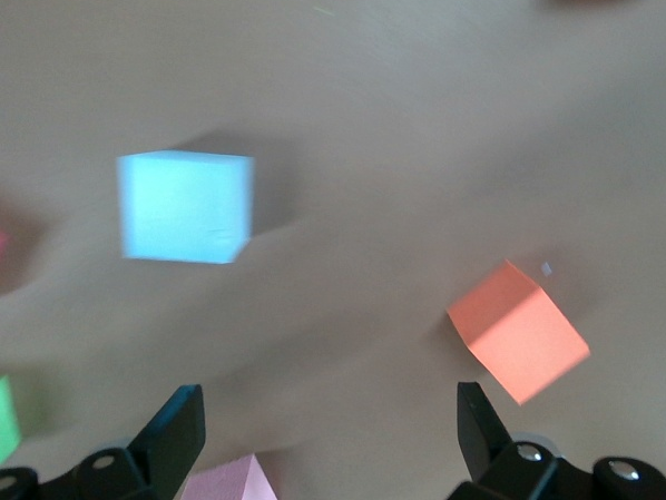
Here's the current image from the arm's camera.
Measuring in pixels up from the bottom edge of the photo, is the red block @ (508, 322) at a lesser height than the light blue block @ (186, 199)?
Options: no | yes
yes
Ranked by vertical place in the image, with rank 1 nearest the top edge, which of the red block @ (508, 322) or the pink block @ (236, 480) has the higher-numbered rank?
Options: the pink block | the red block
the pink block
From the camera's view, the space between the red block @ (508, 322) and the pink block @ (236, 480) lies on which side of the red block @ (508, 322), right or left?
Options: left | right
left
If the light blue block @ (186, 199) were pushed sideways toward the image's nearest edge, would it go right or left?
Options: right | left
left
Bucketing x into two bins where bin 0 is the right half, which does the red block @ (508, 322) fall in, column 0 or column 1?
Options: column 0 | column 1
column 0
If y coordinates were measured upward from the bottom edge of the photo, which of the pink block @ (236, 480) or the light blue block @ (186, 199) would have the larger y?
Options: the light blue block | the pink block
the light blue block
